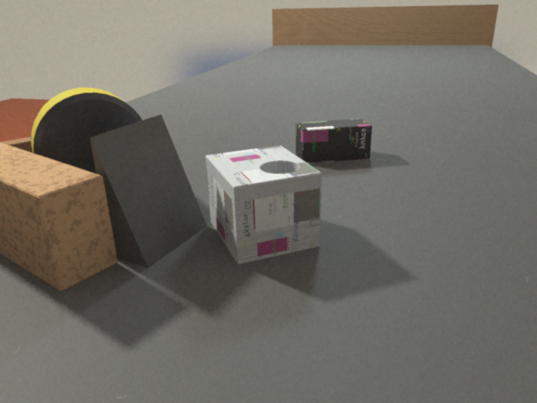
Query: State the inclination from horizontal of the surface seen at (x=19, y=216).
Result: 90 degrees.
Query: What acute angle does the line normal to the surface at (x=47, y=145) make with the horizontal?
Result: 0 degrees.
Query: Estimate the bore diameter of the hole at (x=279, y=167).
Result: 0.025 metres.
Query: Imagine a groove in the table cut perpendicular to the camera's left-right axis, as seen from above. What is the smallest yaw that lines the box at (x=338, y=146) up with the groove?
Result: 81 degrees.
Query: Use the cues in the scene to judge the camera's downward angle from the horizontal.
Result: 24 degrees.
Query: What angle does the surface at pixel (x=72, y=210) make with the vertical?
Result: 0 degrees.
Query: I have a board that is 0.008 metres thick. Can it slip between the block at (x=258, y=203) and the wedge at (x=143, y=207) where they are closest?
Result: No.
